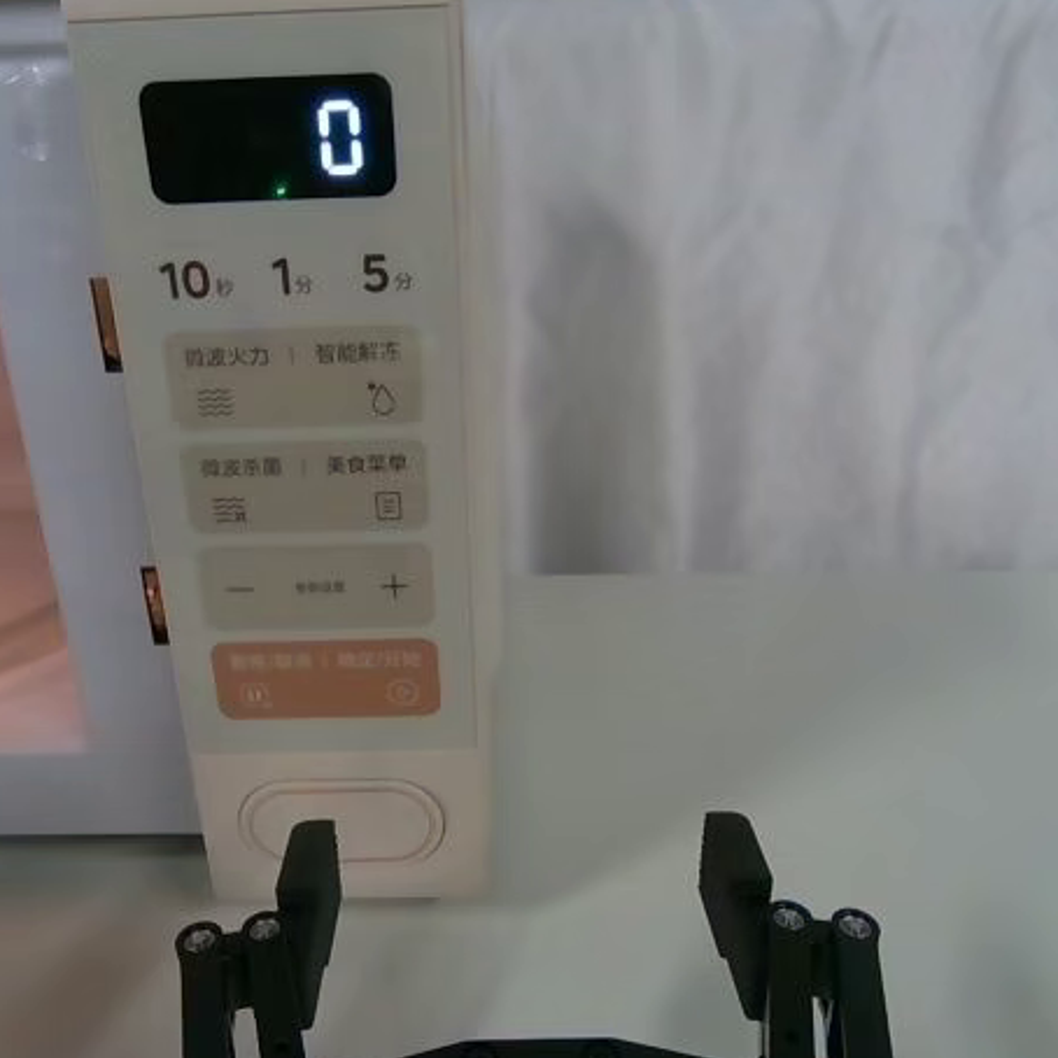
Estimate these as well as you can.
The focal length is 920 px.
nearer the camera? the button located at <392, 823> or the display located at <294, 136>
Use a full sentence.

In the depth comparison of the button located at <392, 823> and the display located at <294, 136>, the closer one is the display.

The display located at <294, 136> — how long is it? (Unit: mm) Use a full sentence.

The estimated length of the display located at <294, 136> is 52 mm.

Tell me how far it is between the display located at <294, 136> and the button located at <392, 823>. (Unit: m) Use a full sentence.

The display located at <294, 136> and the button located at <392, 823> are 0.177 m apart.

